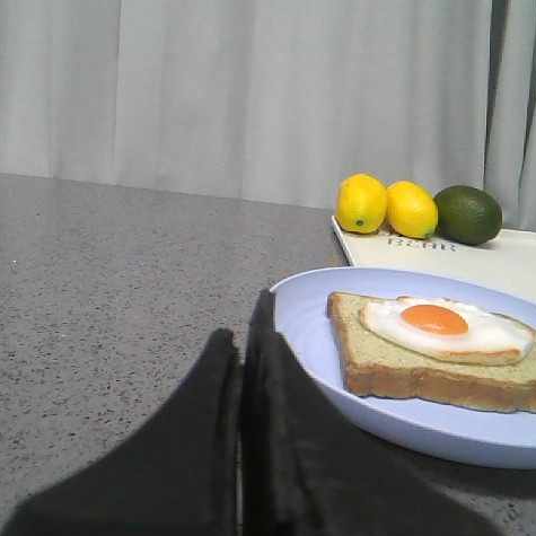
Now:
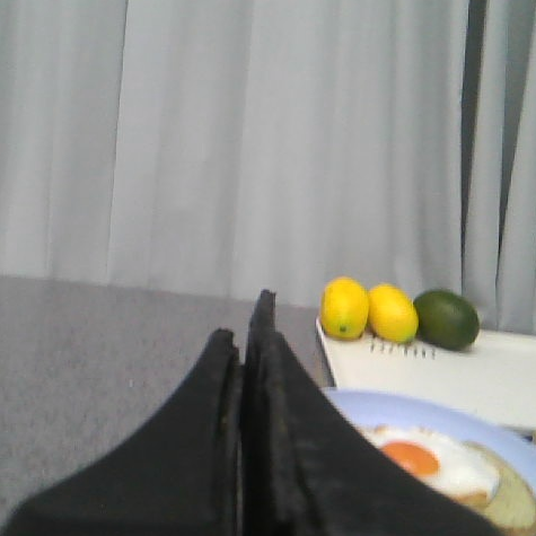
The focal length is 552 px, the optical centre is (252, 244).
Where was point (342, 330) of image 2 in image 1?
[359, 223]
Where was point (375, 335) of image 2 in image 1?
[392, 231]
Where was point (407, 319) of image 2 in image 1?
[427, 214]
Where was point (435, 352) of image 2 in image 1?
[454, 246]
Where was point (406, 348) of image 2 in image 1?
[425, 242]
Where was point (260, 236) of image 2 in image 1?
[273, 133]
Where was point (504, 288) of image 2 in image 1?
[528, 187]
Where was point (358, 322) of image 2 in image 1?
[376, 216]
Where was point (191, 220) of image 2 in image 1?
[200, 115]
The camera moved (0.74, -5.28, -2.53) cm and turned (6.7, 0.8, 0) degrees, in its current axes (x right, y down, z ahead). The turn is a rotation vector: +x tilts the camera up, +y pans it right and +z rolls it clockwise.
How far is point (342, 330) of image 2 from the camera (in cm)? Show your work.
Same point in image 1: (359, 223)
Lens distortion: small
Without the rotation = (359, 223) rotated by (-6.7, -0.8, 0) degrees = (351, 288)
Parallax in y = 288 − 330 = -42 px
Pixels from centre = 288 − 244 = 44 px
Depth = (focal length × move down − pixels from centre × move ahead) ÷ parallax = (552 × (-5.28) − 44 × (-2.53)) ÷ (-42) = (-2914.56 − (-111.32)) ÷ (-42) = -2803.24 ÷ (-42) = 66.7 cm
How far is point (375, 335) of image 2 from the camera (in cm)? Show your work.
Same point in image 1: (392, 231)
Lens distortion: small
Without the rotation = (392, 231) rotated by (-6.7, -0.8, 0) degrees = (384, 296)
Parallax in y = 296 − 335 = -39 px
Pixels from centre = 296 − 244 = 52 px
Depth = (focal length × move down − pixels from centre × move ahead) ÷ parallax = (552 × (-5.28) − 52 × (-2.53)) ÷ (-39) = (-2914.56 − (-131.56)) ÷ (-39) = -2783 ÷ (-39) = 71.4 cm
